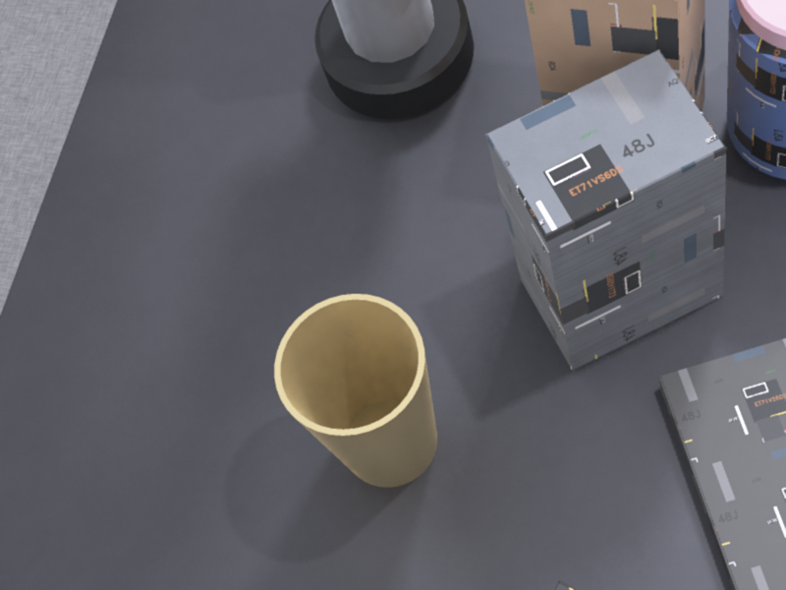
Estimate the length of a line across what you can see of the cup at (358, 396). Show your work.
True size ~ 6.9 cm
Endpoints: (317, 438), (420, 335)
Apparent size = sqrt((420 - 317)**2 + (438 - 335)**2) = 146 px
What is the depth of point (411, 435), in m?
0.749
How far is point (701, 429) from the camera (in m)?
0.777
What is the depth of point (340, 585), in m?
0.793
